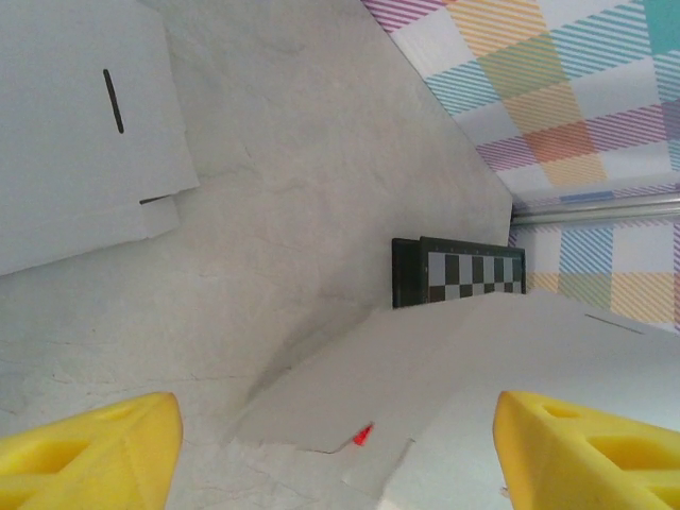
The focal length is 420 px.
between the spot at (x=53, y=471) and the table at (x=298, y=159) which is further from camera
the table at (x=298, y=159)
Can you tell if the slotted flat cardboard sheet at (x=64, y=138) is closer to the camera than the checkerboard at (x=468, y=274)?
yep
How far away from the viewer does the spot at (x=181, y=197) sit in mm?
about 317 millimeters
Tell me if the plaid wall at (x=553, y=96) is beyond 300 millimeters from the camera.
yep
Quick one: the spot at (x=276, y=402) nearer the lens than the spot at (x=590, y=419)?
nope
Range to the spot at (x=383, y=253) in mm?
about 506 millimeters
